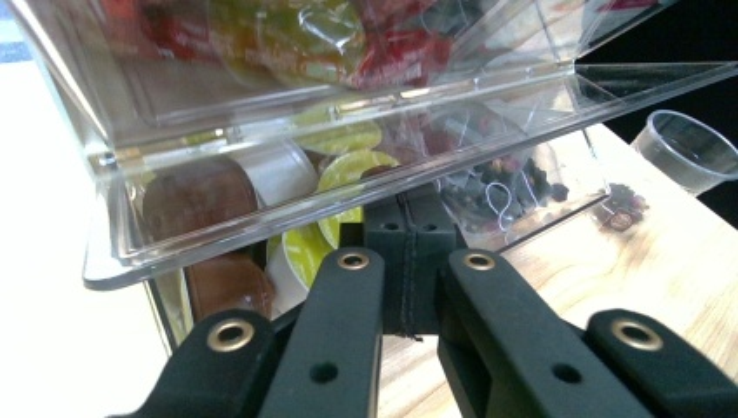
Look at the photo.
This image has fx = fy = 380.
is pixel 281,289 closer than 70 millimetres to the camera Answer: no
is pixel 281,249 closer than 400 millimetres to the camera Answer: yes
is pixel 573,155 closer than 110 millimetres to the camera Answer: no
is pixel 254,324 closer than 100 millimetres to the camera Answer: yes
